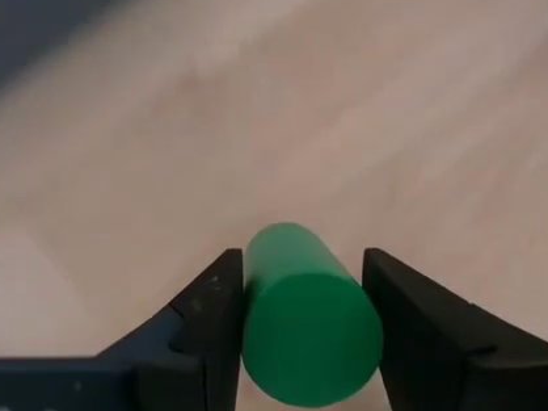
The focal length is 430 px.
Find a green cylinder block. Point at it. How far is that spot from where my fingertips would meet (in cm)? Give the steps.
Where the fingertips would meet: at (299, 275), depth ≈ 11.0 cm
Green cylinder block: at (313, 326), depth ≈ 8.4 cm
Ahead = object depth - fingertip depth = 8.4 - 11.0 = -2.6 cm
Right of the fingertips ≈ 0.0 cm
Down from the fingertips ≈ 0.6 cm
Straight-line distance = √(ahead² + right² + down²) = √((-2.6)² + 0.0² + 0.6²) = 2.7 cm
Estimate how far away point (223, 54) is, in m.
0.181
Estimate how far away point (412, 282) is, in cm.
8.4
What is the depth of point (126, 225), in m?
0.170
